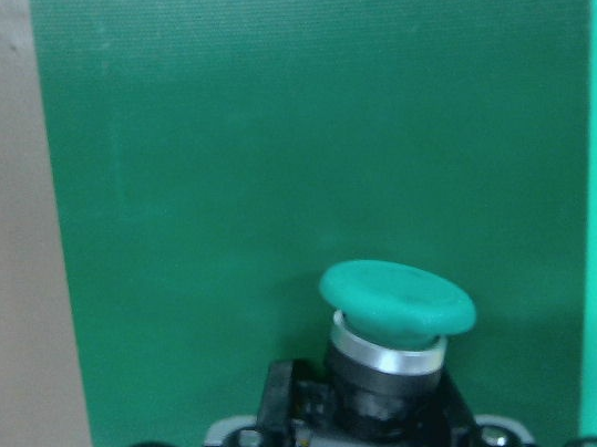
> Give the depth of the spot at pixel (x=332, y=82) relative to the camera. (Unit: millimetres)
138 millimetres.
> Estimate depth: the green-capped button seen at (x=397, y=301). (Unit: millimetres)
134 millimetres.
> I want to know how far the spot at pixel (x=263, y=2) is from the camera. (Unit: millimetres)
135 millimetres.
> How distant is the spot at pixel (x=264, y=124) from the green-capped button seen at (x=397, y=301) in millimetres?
60 millimetres.
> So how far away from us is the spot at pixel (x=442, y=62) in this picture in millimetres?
136 millimetres.
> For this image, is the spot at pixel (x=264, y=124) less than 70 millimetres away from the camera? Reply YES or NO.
NO.
